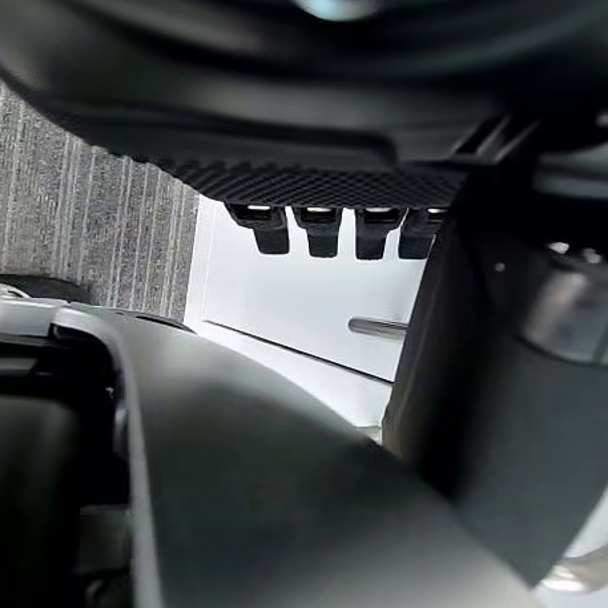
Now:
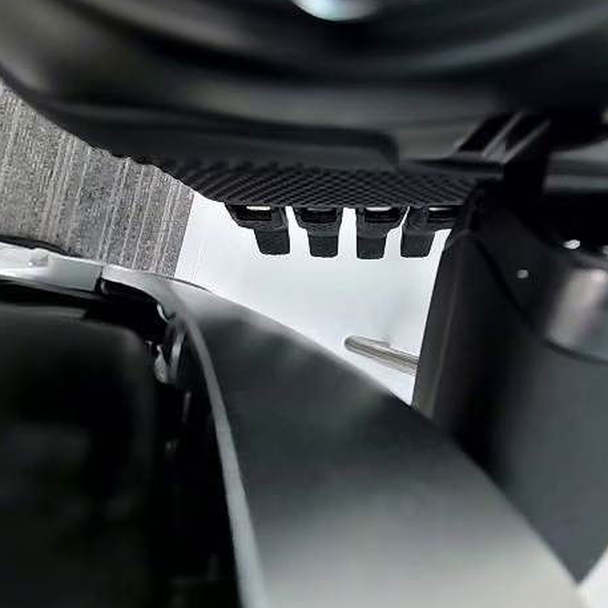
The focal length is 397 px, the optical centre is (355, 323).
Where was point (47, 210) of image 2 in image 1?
[56, 241]
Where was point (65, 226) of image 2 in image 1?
[76, 255]
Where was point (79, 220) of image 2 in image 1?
[88, 247]
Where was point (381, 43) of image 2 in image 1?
on the gripper
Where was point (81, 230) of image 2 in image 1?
[92, 257]
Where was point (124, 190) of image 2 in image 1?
[129, 213]
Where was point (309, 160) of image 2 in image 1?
on the gripper
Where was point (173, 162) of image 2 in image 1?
on the gripper
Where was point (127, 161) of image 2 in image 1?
[128, 184]
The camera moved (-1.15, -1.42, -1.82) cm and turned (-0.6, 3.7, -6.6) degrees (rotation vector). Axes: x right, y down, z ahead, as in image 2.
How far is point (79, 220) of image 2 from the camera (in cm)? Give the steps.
In image 1: (88, 247)
Lens distortion: small
With the camera's turn undone = (88, 247) rotated by (0.6, -3.7, 6.6) degrees = (60, 206)
Disparity in x = 60 - 79 = -19 px
Pixels from centre = 60 - 355 = -295 px
Depth = (focal length * move right - pixels from centre * move ahead) / disparity = (397 * (-1.15) - (-295) * (-1.82)) / (-19) = (-456.55 - 536.9) / (-19) = -993.45 / (-19) = 52.3 cm
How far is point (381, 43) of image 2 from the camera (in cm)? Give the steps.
In image 1: it moves with the camera, so can't triangulate
Depth ~ 4.2 cm
